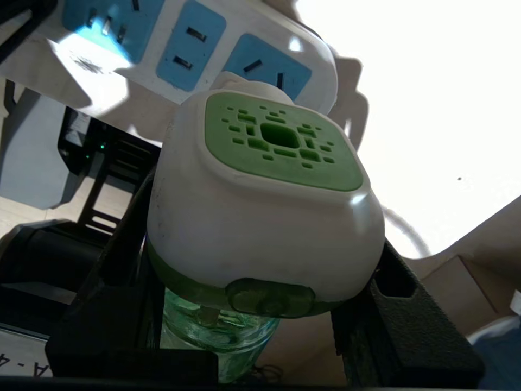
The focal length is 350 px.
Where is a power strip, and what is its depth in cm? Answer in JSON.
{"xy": [176, 41], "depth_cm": 17.2}
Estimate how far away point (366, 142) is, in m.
0.20
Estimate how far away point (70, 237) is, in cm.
45.9
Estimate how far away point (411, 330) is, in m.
0.07
